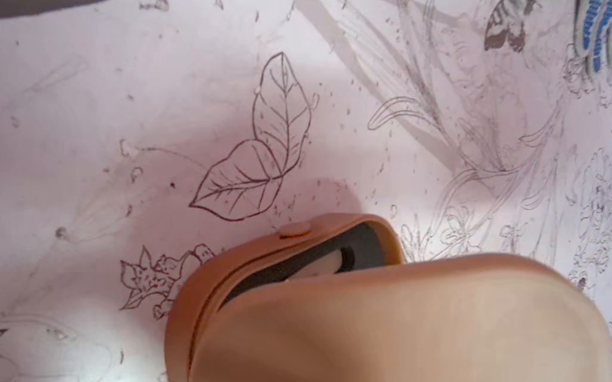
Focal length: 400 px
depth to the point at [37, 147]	10.1cm
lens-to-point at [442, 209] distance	23.7cm
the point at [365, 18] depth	19.1cm
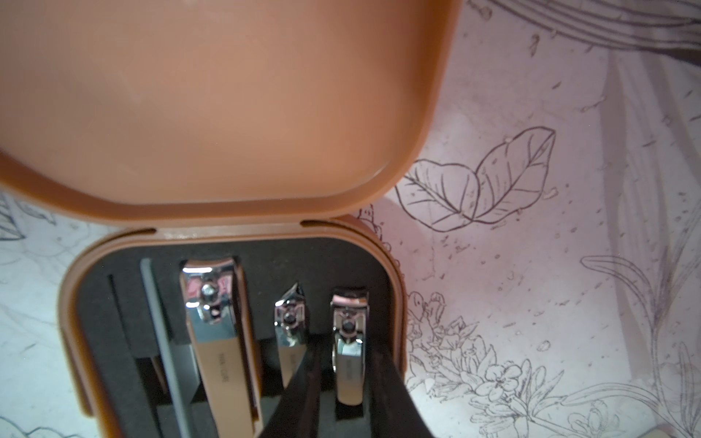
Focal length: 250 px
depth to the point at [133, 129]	6.7cm
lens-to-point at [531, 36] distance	8.5cm
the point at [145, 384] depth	8.4cm
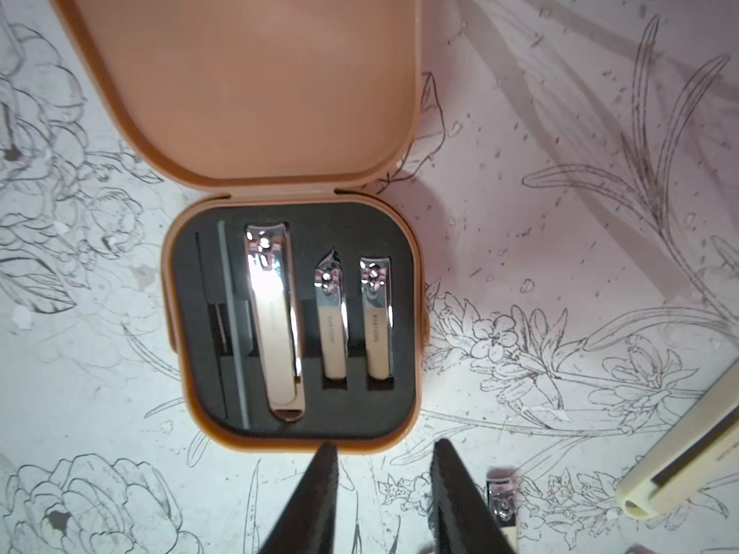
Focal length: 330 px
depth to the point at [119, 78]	11.6cm
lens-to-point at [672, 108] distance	12.4cm
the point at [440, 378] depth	15.7cm
